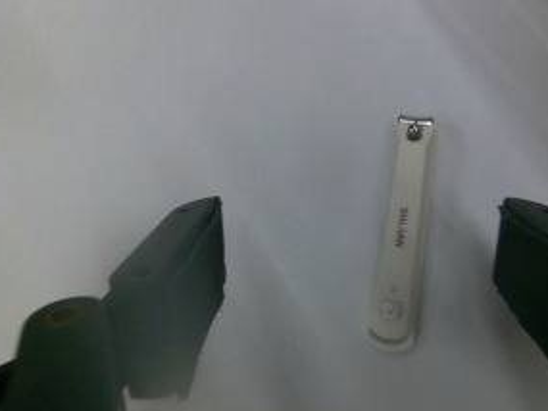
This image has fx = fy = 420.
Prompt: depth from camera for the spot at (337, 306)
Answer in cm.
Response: I'd say 13.4 centimeters.

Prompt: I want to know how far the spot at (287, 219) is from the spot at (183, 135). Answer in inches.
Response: Estimated: 2.0 inches.

